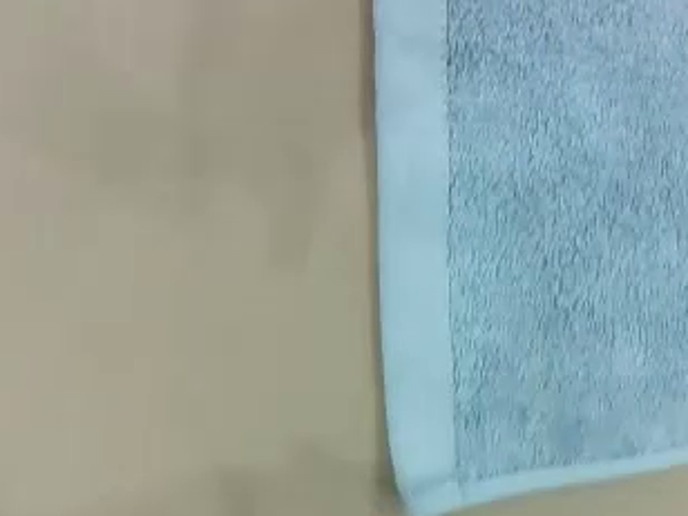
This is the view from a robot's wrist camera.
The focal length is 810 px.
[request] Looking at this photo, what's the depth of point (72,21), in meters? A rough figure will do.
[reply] 0.19 m.
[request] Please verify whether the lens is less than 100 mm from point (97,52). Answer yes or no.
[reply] No.
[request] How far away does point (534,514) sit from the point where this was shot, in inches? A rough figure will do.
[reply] 9 in.
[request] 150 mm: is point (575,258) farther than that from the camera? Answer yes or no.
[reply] Yes.
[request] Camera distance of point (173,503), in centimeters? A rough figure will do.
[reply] 21 cm.
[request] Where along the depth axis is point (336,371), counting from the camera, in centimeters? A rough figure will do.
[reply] 21 cm.
